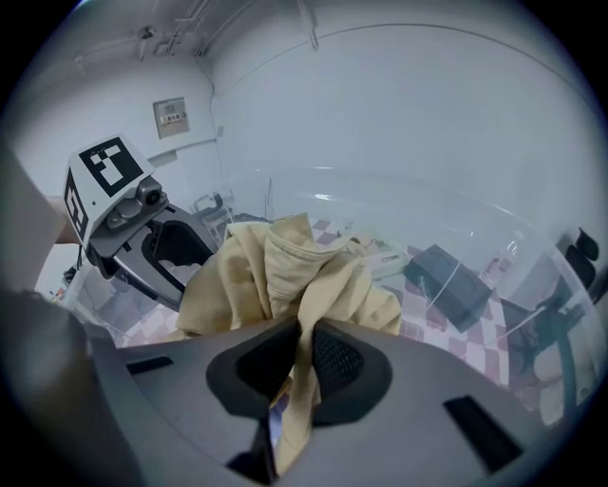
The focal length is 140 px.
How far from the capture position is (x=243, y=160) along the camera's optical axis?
5.791 feet

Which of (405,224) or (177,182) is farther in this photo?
(177,182)

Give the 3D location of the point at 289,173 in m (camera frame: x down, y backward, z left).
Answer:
(-0.831, -1.525, 0.159)

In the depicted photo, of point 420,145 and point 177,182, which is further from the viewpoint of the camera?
point 177,182

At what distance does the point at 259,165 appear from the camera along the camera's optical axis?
5.524 ft

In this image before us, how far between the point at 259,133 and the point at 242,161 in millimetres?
538

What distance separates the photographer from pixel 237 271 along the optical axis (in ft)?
0.395

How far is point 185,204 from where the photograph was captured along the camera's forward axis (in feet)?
5.910

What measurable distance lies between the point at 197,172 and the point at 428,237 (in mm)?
3004

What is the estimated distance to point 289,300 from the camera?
11.2 centimetres

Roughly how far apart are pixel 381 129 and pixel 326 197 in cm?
80.0

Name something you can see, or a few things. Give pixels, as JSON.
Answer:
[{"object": "dark box", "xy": [446, 282]}, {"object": "garment", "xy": [294, 266]}]

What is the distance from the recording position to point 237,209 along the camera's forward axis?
2571mm

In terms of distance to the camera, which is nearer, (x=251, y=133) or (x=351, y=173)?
(x=351, y=173)

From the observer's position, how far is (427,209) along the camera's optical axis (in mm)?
939

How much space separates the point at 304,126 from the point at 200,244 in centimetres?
148.9

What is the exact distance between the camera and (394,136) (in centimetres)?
79.7

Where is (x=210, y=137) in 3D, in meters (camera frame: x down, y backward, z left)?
(-1.665, -1.647, 1.413)
